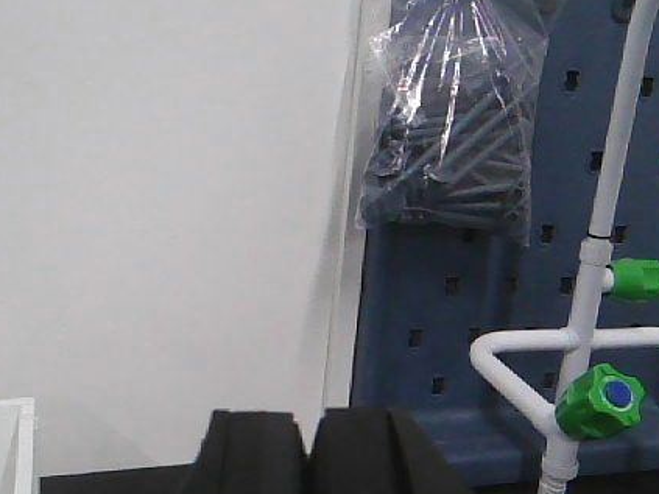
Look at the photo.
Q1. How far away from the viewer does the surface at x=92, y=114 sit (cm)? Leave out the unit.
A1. 67.9

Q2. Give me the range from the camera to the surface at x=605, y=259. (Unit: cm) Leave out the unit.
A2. 66.3

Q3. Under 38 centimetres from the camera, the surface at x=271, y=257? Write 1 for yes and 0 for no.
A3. 0

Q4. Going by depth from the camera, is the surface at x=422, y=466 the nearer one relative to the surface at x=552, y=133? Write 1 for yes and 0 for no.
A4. 1

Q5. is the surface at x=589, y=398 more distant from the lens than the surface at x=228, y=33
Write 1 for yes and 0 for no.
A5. 0

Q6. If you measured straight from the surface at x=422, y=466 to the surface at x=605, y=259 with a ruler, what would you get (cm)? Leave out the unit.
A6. 60.8

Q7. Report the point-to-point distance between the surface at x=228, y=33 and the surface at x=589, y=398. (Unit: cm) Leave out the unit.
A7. 43.6

